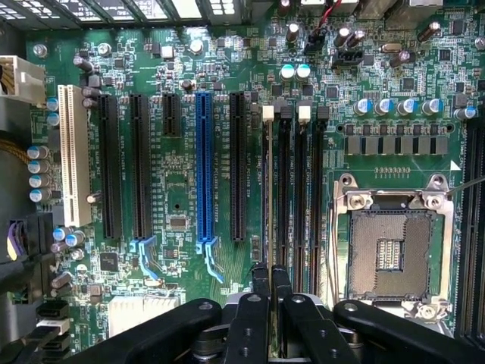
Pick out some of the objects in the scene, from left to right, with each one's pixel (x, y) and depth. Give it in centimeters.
1. white plastic connector: [23, 80]; 16.8 cm
2. cylindrical capacitor: [33, 152]; 18.4 cm
3. cylindrical capacitor: [39, 166]; 18.6 cm
4. cylindrical capacitor: [39, 195]; 18.7 cm
5. cylindrical capacitor: [40, 180]; 18.6 cm
6. white PCI slot: [73, 124]; 17.5 cm
7. cylindrical capacitor: [79, 62]; 17.6 cm
8. black PCIe slot: [110, 169]; 18.7 cm
9. black PCIe slot: [139, 119]; 18.1 cm
10. black RAM slot: [171, 111]; 18.1 cm
11. black PCIe slot: [237, 102]; 17.6 cm
12. cylindrical capacitor: [286, 72]; 17.4 cm
13. cylindrical capacitor: [292, 31]; 16.9 cm
14. cylindrical capacitor: [343, 33]; 16.7 cm
15. cylindrical capacitor: [357, 36]; 16.7 cm
16. cylindrical capacitor: [361, 107]; 17.4 cm
17. cylindrical capacitor: [406, 107]; 17.2 cm
18. cylindrical capacitor: [432, 107]; 17.2 cm
19. cylindrical capacitor: [433, 27]; 16.3 cm
20. cylindrical capacitor: [468, 113]; 17.1 cm

